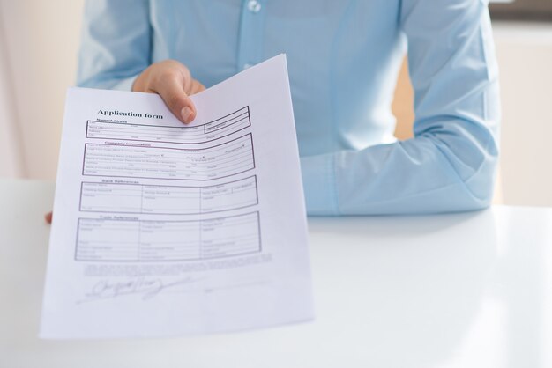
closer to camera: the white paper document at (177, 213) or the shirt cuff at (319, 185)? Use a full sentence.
Of the shirt cuff at (319, 185) and the white paper document at (177, 213), the one nearer the lens is the white paper document.
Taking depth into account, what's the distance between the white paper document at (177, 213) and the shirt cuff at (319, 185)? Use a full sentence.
The white paper document at (177, 213) and the shirt cuff at (319, 185) are 13.4 inches apart.
